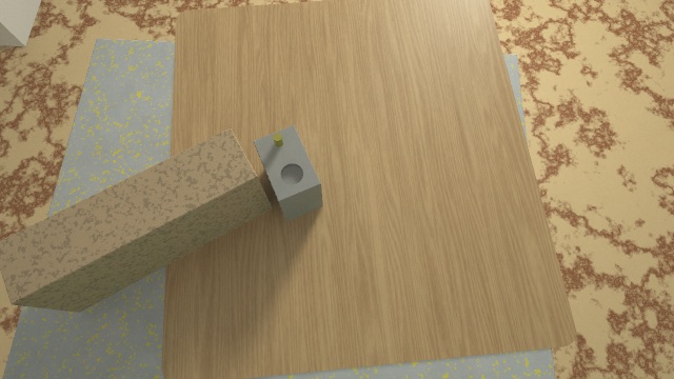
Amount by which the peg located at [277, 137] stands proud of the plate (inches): 0.5 inches
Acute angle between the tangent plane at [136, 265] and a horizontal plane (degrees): 90°
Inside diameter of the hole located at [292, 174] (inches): 0.9 inches
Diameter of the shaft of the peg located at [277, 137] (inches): 0.3 inches
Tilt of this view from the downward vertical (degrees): 20°
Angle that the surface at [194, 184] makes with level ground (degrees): 0°
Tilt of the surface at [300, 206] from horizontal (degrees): 90°
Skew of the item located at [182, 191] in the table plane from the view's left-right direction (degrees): 30°
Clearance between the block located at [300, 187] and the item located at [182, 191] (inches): 0.4 inches
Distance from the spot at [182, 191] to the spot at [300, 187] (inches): 4.4 inches
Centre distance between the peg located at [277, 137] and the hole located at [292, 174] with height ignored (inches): 1.5 inches
